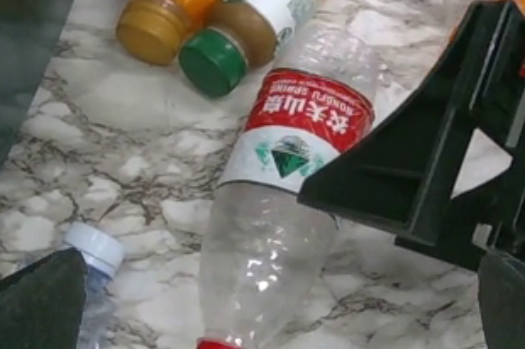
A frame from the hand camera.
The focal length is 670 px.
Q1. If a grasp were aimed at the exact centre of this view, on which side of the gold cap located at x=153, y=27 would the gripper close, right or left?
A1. right

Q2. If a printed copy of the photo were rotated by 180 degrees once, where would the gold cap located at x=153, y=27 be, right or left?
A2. right

